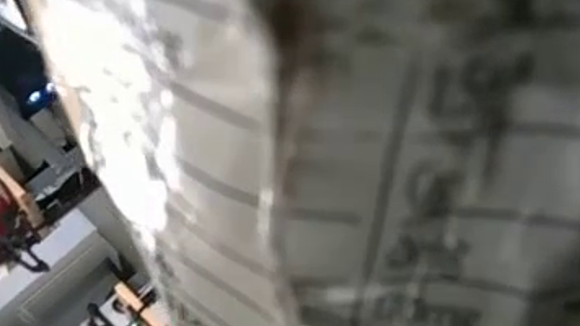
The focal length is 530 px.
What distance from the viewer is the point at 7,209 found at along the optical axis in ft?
10.124

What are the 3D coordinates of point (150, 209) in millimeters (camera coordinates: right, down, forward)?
(-16, 5, 58)

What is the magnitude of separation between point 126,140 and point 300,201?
0.068 ft

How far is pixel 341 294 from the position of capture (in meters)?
0.052

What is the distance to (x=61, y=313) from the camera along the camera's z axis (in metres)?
3.619

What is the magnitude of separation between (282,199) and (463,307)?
21 millimetres

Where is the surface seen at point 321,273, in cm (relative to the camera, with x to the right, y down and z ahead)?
(0.3, 1.1, 5.3)

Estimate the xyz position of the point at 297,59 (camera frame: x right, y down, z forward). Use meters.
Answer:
(0.001, -0.009, 0.048)

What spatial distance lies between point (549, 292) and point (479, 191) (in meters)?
0.014

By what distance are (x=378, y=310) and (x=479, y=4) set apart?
0.095 feet

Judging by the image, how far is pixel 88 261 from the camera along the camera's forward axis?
147.30 inches

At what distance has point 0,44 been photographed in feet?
9.524

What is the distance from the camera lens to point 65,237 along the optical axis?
12.013ft

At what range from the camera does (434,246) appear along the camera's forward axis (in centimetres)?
5.1

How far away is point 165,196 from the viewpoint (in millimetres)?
56

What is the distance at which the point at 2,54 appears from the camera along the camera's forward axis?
9.452 feet
